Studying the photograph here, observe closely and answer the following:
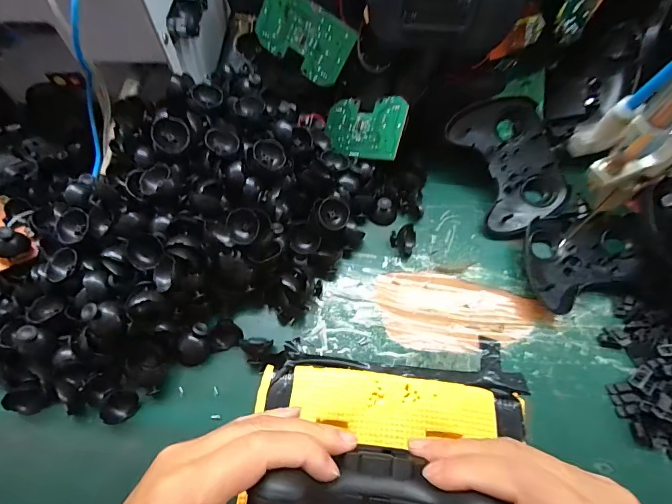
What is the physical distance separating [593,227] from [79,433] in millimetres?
466

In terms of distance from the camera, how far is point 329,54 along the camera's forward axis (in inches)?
14.29

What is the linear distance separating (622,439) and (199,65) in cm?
50.1

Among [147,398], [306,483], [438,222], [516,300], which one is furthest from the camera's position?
[438,222]

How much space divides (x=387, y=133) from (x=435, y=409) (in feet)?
0.773

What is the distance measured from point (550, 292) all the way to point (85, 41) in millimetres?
412

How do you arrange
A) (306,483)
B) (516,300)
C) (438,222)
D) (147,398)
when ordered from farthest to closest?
(438,222), (516,300), (147,398), (306,483)

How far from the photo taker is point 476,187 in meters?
0.370

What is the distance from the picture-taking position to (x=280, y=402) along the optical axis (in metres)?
0.261

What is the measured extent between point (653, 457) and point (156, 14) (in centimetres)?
50.3

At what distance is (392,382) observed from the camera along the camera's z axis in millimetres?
272

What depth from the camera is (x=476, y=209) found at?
365 millimetres

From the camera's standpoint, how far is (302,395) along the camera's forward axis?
0.265 m

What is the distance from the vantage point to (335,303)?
1.041ft

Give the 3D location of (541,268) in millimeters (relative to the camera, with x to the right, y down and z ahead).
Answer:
(178, 15, 328)

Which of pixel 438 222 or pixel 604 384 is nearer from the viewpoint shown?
pixel 604 384

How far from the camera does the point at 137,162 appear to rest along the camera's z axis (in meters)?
0.302

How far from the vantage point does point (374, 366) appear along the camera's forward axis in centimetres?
29.3

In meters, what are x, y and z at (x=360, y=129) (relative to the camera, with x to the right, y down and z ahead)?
(0.023, -0.115, 0.362)

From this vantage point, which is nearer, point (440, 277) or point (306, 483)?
point (306, 483)

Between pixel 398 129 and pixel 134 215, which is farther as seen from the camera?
pixel 398 129

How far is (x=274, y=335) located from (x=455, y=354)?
0.486 feet

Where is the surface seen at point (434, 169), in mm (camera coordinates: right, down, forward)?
(96, -79, 373)
